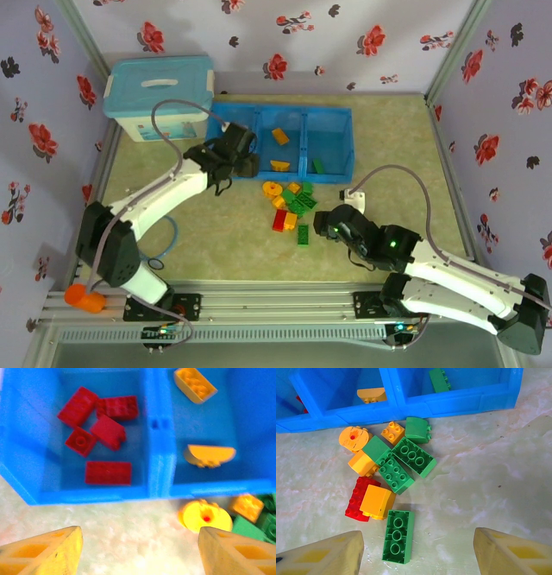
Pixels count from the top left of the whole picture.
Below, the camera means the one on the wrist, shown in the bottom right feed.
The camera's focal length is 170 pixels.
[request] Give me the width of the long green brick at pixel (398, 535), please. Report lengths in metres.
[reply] roughly 0.035 m
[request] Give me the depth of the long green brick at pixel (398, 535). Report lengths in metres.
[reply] roughly 0.221 m
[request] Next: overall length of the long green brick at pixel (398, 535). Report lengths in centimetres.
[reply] roughly 6.3 cm
